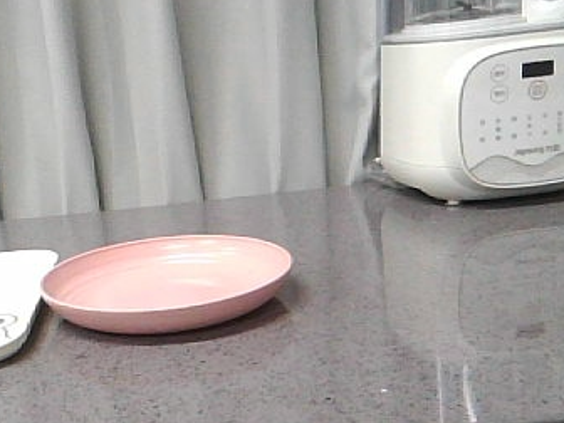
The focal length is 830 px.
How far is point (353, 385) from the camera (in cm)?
48.4
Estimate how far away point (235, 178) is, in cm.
105.1
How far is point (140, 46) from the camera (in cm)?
99.9
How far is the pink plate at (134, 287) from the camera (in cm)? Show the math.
Physical span ≈ 18.8 cm
Edges: (44, 298), (288, 271)
Span in pixels = √((288 - 44)² + (298 - 271)²) = 245 px
Depth = focal length · physical span / span in pixels = 830 · 18.8 / 245 = 63.7 cm
